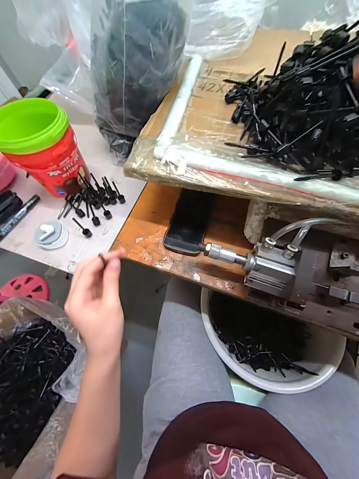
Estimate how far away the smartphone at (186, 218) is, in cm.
38.3
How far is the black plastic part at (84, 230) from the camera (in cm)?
37.2
